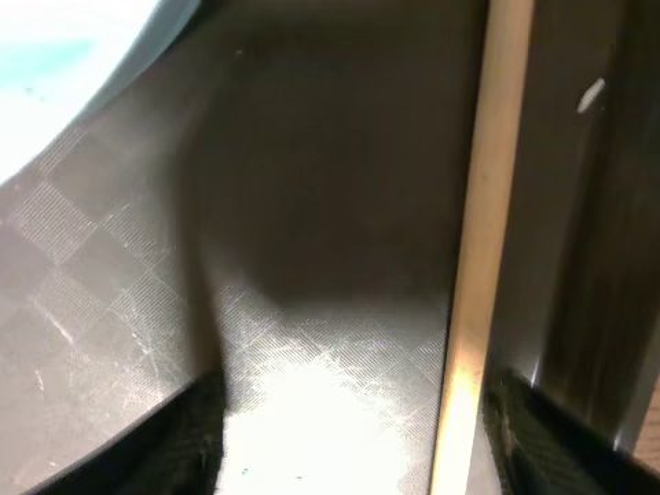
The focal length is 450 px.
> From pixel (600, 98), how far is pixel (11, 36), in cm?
10.3 cm.
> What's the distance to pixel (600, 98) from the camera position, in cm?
7.8 cm.
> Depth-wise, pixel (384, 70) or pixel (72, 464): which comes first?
Pixel (384, 70).
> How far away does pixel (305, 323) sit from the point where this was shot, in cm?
9.5 cm.
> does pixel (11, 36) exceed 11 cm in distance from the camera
No.
